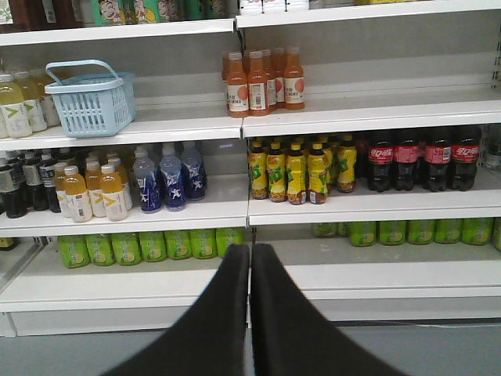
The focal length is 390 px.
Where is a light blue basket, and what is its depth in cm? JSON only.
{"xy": [95, 103], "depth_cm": 108.7}
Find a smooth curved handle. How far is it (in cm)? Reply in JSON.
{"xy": [103, 64], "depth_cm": 106.2}
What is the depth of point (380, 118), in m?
1.109
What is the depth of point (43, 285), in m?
1.399
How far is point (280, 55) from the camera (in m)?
1.285
